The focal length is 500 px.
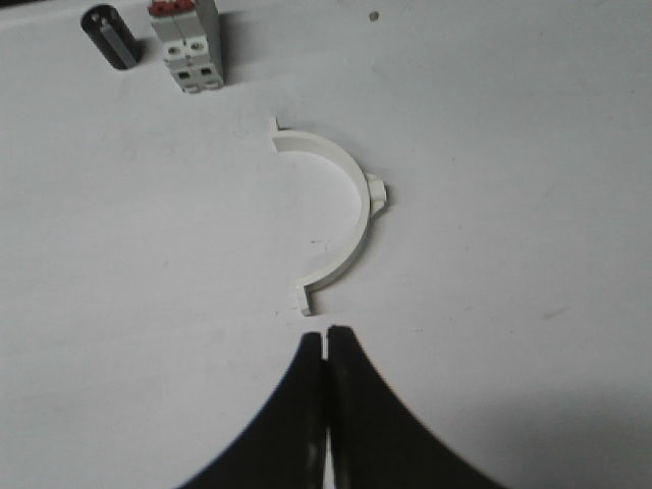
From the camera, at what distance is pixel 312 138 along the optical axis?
1.188 ft

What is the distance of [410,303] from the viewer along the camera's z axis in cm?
33.2

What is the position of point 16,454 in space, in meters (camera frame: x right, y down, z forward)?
(-0.197, 0.143, 0.324)

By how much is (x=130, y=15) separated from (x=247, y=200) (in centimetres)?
21.7

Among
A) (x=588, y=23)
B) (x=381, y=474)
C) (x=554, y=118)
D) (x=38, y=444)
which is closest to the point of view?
(x=381, y=474)

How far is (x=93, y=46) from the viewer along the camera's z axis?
44.0cm

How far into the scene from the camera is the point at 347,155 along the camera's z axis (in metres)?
0.356

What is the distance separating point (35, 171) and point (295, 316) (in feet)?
0.792

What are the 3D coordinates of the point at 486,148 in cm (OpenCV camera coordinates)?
(11.9, -6.1, 36.6)

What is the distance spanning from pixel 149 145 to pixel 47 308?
141 millimetres

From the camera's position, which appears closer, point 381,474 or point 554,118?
point 381,474

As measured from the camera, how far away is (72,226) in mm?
379

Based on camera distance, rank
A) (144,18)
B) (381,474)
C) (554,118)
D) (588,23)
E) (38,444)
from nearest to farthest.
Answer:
(381,474) → (38,444) → (554,118) → (588,23) → (144,18)

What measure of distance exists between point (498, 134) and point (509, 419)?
195 millimetres

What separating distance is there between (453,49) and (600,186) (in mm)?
153

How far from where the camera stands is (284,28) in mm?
426

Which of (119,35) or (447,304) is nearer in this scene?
(447,304)

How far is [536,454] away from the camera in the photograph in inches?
11.52

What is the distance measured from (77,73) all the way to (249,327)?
0.271 meters

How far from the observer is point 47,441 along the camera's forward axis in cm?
32.5

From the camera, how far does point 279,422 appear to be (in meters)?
0.077

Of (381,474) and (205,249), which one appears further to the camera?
(205,249)

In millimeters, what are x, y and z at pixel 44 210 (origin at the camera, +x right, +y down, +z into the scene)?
(-213, -17, 386)
